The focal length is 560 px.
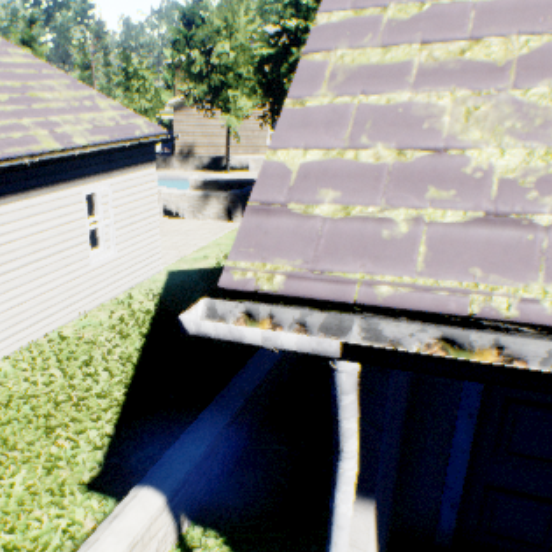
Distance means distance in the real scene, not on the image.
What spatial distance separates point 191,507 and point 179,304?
712cm

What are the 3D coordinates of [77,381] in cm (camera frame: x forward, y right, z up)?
(876, -331, -175)

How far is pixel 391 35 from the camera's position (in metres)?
3.27

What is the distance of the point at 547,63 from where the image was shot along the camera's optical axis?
9.57 feet

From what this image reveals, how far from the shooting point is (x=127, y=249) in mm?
13154

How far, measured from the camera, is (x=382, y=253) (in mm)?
2488

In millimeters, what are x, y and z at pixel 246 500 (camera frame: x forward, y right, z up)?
(6126, -352, -2557)

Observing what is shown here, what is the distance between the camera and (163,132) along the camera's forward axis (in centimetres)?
1387

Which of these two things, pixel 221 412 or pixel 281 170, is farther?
pixel 221 412

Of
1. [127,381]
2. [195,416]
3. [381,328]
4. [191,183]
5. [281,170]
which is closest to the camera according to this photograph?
[381,328]

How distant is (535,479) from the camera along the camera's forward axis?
17.4 ft

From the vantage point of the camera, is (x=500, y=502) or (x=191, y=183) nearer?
(x=500, y=502)

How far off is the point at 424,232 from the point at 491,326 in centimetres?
47

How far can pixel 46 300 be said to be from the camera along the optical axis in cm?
1047

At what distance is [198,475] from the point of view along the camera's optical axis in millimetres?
5802

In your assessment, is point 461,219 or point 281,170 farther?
point 281,170

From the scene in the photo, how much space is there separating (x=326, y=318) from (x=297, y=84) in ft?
4.55

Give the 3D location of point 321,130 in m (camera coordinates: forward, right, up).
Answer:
(2.98, 0.19, 0.70)

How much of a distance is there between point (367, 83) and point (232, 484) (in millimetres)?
4889

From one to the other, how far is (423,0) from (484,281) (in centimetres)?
180

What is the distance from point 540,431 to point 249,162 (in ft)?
99.6

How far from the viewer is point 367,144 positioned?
2.86m

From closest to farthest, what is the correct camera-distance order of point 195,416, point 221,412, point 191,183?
point 221,412 → point 195,416 → point 191,183
